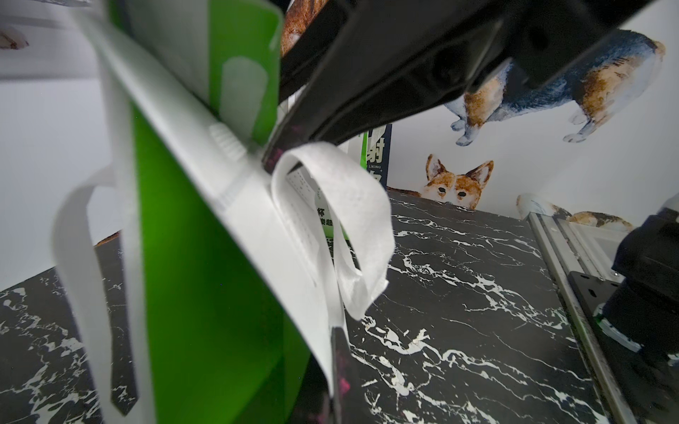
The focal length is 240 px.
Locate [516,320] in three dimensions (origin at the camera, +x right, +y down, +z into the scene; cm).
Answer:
(24.4, 14.1, 31.5)

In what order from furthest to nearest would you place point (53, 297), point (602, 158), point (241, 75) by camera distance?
point (602, 158), point (53, 297), point (241, 75)

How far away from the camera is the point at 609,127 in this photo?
447mm

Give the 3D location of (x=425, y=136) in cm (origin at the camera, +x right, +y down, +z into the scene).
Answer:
(23.6, -16.7, 60.2)

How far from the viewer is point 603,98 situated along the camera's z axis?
0.436m

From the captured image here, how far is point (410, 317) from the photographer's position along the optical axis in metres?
0.311

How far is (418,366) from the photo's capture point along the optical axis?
259 millimetres

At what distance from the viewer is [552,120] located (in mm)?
480

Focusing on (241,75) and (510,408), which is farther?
(510,408)

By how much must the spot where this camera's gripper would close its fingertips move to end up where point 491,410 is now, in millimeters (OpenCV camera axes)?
(154, 134, 133)

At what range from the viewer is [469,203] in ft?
2.012

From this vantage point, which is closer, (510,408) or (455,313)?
(510,408)

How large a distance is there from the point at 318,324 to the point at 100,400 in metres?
0.285

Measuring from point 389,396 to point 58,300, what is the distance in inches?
16.65

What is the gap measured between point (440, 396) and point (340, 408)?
0.245m

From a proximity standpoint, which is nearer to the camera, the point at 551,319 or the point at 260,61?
the point at 260,61

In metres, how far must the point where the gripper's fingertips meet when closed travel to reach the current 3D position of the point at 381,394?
0.192

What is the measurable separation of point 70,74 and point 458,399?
2.136 feet

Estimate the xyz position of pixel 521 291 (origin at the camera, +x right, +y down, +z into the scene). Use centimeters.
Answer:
(28.6, 12.0, 35.8)

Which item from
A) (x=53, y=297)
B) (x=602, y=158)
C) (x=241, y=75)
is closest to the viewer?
(x=241, y=75)

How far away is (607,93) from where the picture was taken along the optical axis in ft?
1.414

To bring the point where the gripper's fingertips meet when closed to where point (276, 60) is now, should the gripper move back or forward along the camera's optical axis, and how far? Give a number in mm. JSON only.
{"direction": "back", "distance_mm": 23}

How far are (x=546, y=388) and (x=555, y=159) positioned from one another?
17.63 inches

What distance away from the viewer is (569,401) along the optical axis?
238 mm

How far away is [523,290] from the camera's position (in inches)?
14.15

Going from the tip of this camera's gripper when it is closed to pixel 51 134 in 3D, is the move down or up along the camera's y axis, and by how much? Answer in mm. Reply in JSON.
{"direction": "up", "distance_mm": 152}

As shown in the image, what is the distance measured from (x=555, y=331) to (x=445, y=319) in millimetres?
137
